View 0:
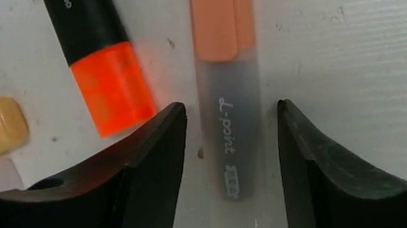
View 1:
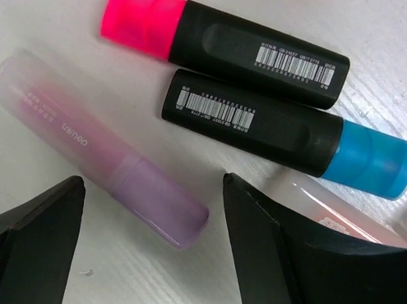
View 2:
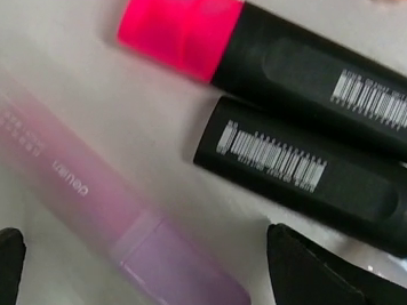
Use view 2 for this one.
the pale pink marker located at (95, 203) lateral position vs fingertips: left by 16 mm
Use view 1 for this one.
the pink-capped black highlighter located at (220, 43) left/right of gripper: right
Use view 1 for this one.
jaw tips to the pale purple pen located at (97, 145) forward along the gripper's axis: 13 mm
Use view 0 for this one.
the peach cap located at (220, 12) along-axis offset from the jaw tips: 25 mm
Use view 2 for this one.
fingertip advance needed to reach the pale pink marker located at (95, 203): 7 mm
